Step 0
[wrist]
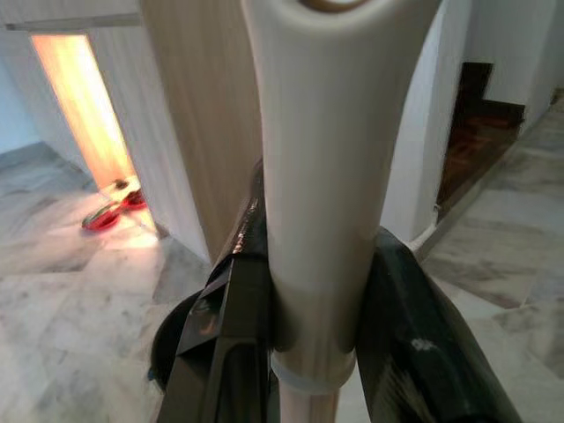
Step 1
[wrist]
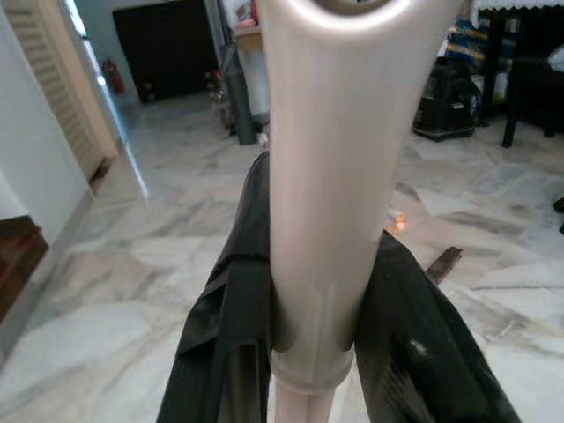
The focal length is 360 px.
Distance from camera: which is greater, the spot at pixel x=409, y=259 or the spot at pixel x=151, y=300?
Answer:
spot at pixel x=151, y=300
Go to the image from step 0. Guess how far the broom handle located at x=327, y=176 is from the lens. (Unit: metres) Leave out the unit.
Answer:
0.057
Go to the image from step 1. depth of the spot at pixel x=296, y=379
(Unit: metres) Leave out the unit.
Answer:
0.090
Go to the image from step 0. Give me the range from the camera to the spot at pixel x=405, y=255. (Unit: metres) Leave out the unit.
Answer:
0.074
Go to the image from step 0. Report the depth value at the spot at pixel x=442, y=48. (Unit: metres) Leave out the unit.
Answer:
0.794
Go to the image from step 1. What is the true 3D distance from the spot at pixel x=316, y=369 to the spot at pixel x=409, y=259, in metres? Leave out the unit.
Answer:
0.035
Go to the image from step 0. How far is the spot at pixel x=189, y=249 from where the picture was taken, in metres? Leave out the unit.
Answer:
1.195
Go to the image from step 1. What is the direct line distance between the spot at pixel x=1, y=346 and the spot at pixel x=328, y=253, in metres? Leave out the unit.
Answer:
1.337
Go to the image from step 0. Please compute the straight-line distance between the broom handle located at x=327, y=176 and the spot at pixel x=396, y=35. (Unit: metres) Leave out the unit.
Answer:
0.026
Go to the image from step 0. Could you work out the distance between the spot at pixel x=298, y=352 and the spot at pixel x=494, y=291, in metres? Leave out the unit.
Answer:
1.106
